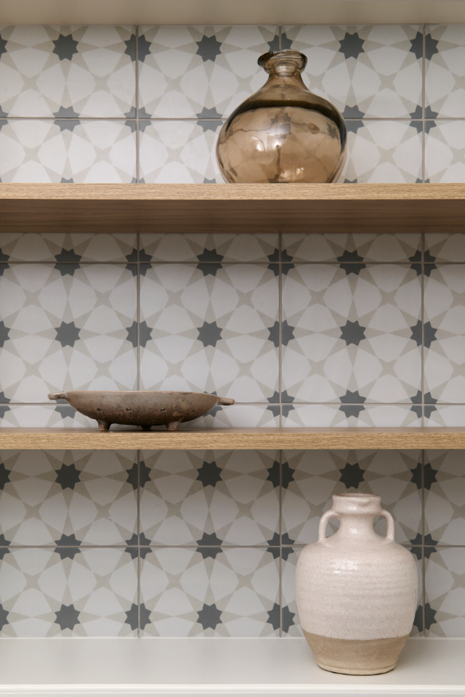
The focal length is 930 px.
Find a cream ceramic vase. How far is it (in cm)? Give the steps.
Pixel: (357, 591)
Opposite edges: (355, 494), (357, 674)
Size in the image = sqrt((357 - 355)^2 + (674 - 494)^2) = 180 px
Physical size ≈ 22.8 cm
Depth = focal length * physical size / size in the image = 930 * 22.8 / 180 = 117.8 cm
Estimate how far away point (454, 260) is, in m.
1.363
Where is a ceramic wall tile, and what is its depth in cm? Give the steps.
Pixel: (351, 333)
Opposite edges: (316, 265), (386, 401)
Size in the image = sqrt((386 - 316)^2 + (401 - 265)^2) = 153 px
Physical size ≈ 22.4 cm
Depth = focal length * physical size / size in the image = 930 * 22.4 / 153 = 136.2 cm
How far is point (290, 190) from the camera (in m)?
1.161
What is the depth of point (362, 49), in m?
1.374
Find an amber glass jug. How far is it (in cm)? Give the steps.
Pixel: (282, 130)
Opposite edges: (257, 182), (305, 56)
Size in the image = sqrt((305 - 257)^2 + (182 - 56)^2) = 135 px
Physical size ≈ 17.3 cm
Depth = focal length * physical size / size in the image = 930 * 17.3 / 135 = 119.2 cm
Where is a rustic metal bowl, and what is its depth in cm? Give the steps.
Pixel: (142, 406)
Opposite edges: (49, 398), (232, 404)
Size in the image = sqrt((232 - 49)^2 + (404 - 398)^2) = 183 px
Physical size ≈ 23.9 cm
Depth = focal length * physical size / size in the image = 930 * 23.9 / 183 = 121.5 cm
